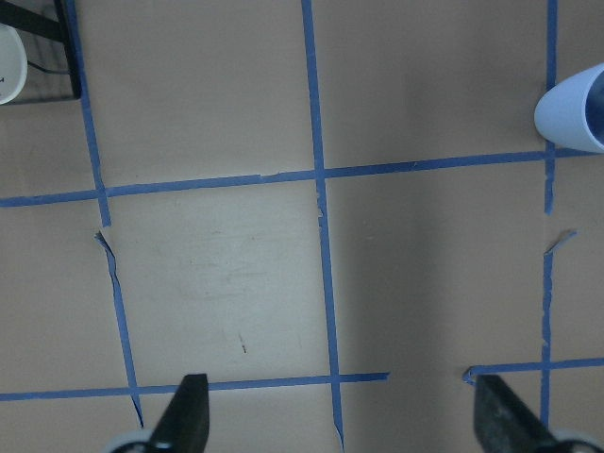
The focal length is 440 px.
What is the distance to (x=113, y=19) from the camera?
1.460 ft

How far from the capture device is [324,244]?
0.483 metres

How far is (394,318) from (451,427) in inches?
6.07

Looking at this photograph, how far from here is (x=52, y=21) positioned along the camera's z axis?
426 mm

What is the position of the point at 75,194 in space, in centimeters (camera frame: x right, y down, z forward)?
(-25.5, -3.4, 48.3)

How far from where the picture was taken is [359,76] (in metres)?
0.446

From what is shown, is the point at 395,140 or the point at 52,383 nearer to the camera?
the point at 395,140

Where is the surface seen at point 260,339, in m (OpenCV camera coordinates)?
(-0.054, 0.132, 0.508)

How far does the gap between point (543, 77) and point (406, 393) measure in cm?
37.4

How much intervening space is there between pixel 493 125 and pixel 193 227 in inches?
13.26

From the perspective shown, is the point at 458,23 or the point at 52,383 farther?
the point at 52,383

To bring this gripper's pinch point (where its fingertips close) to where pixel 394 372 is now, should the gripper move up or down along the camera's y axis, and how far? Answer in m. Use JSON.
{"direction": "down", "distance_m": 0.112}

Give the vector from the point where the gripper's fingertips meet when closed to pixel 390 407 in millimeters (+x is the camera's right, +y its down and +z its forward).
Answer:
(88, 157, 357)

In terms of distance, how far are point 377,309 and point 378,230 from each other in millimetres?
91

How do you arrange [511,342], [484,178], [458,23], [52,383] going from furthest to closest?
[52,383]
[511,342]
[484,178]
[458,23]

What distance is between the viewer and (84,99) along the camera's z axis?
462 millimetres

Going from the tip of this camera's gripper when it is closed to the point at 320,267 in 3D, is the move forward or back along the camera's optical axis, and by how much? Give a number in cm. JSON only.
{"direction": "forward", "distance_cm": 32.8}

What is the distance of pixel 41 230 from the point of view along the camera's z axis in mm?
493

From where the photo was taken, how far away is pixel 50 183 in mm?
482

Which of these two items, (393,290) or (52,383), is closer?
(393,290)

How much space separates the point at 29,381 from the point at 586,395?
66.4cm

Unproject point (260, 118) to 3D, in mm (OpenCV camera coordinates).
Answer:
(-49, -113, 459)

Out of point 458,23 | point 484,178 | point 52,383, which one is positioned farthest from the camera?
point 52,383

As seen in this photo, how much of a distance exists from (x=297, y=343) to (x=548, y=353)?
0.286 metres

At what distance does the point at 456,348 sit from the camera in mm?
500

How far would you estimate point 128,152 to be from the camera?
0.472 m

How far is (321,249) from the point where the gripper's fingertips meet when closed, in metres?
0.325
